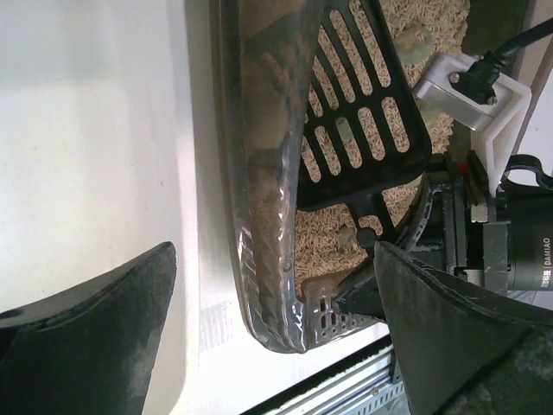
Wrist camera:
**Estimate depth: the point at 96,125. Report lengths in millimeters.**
~201 mm

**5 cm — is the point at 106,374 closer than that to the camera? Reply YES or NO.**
NO

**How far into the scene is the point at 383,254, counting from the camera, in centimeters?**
~13.6 cm

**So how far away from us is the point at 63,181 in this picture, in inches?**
~8.0 in

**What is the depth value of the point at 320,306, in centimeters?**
~25.6 cm

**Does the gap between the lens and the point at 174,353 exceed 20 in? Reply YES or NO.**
NO

